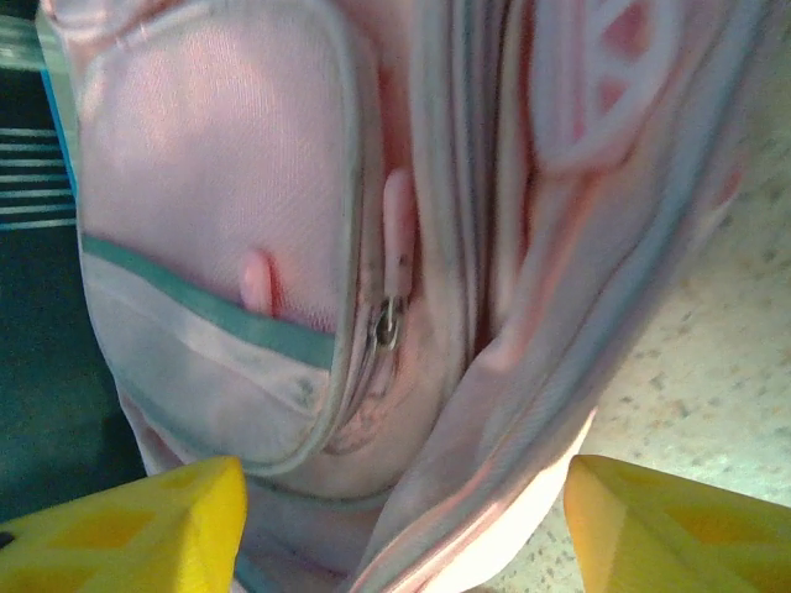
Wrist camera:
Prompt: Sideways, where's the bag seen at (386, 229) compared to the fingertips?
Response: 5mm to the left

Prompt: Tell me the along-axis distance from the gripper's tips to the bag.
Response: 55mm

